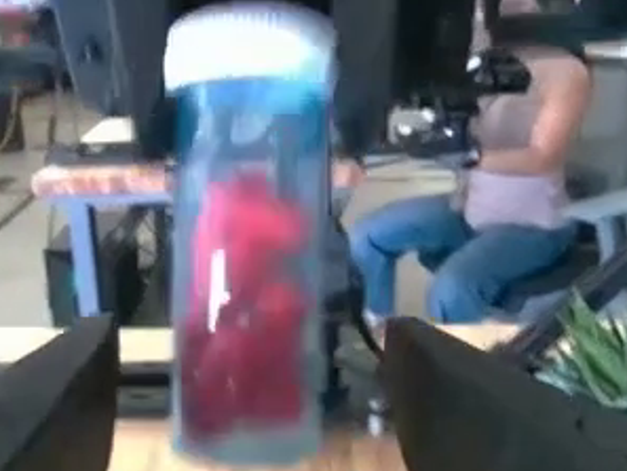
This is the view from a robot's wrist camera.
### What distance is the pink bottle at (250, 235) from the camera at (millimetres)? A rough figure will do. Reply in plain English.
Depth: 103 mm.

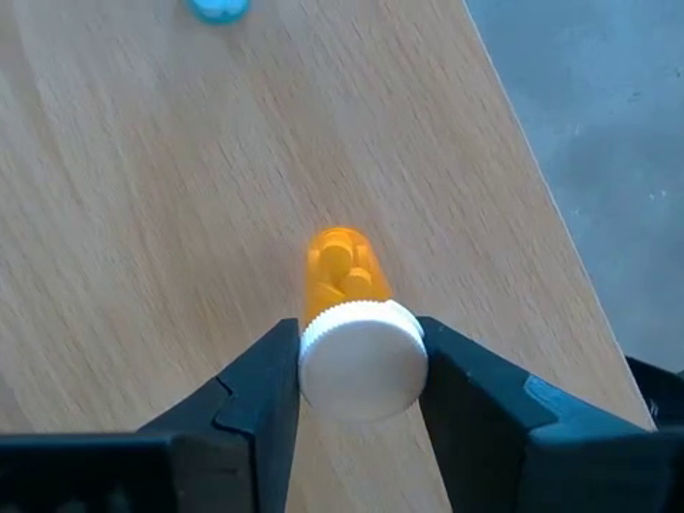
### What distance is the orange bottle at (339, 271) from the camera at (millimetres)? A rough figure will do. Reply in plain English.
Depth: 133 mm.

